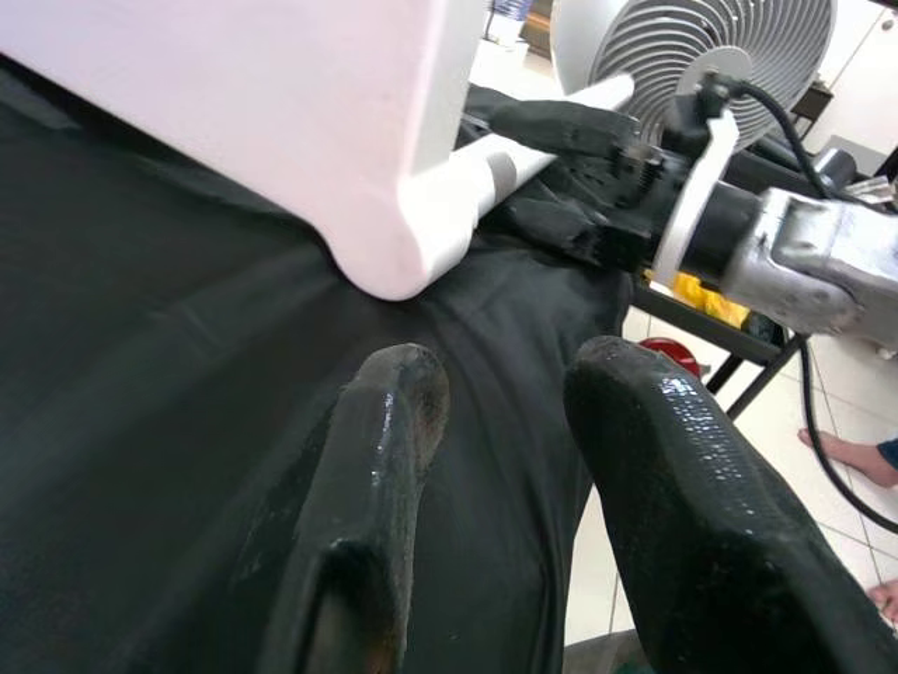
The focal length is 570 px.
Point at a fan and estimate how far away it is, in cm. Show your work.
Pixel: (768, 42)
Opposite edges: (557, 72), (815, 72)
Size in the image = 815 - 557 = 258 px
Physical size: about 25.5 cm
Distance = focal length * physical size / size in the image = 570 * 25.5 / 258 = 56.3 cm
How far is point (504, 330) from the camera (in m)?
0.26
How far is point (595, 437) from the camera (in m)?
0.09
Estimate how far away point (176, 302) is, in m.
0.20
